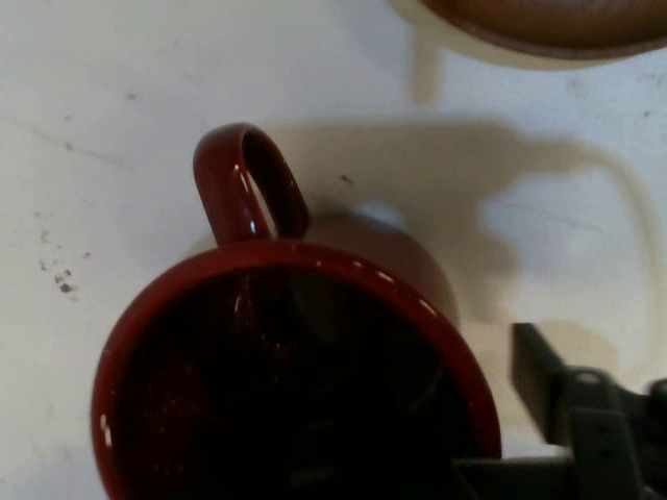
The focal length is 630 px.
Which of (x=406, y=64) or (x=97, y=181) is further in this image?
(x=97, y=181)

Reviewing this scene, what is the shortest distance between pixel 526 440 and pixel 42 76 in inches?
8.95

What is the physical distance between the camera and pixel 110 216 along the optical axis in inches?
9.72

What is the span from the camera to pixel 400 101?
8.77 inches

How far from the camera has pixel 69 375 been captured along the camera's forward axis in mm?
263

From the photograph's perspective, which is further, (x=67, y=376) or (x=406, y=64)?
(x=67, y=376)

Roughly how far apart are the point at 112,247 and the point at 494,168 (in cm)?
14.9

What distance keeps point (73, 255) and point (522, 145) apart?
0.176m

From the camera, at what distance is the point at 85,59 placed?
0.776 feet

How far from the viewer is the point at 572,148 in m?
0.216

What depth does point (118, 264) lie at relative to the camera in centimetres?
25.0

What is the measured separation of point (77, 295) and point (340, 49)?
0.142 meters

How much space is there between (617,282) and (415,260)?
70mm

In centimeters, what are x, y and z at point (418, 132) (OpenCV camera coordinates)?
(3.0, -4.1, 22.3)

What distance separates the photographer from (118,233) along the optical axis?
9.76 inches

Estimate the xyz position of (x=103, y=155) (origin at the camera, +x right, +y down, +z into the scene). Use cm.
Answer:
(-8.8, -3.6, 24.3)

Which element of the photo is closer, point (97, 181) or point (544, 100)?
point (544, 100)

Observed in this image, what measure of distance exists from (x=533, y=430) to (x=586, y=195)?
0.295 ft

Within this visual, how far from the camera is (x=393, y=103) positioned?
0.223 m

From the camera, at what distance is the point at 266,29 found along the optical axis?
0.741 feet

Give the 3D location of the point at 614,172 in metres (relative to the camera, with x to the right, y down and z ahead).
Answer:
(0.095, -0.026, 0.215)
